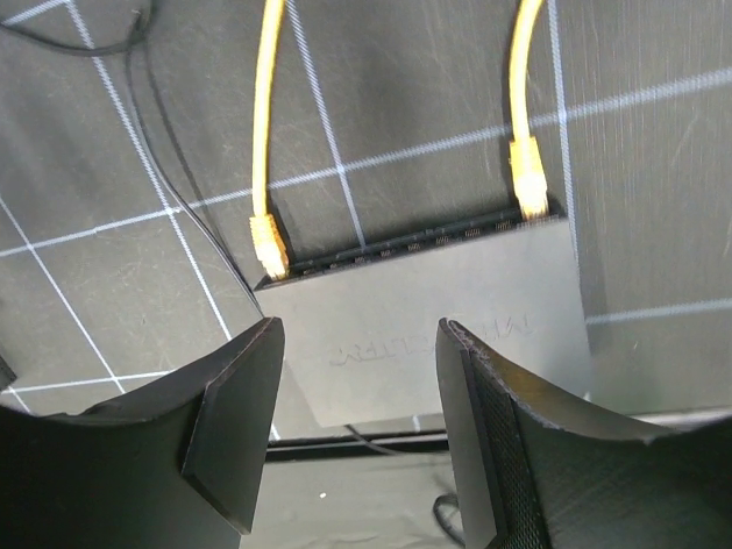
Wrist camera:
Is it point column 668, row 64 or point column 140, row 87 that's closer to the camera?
point column 668, row 64
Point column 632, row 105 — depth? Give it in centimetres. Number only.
19.0
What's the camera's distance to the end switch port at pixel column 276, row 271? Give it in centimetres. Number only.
24.3
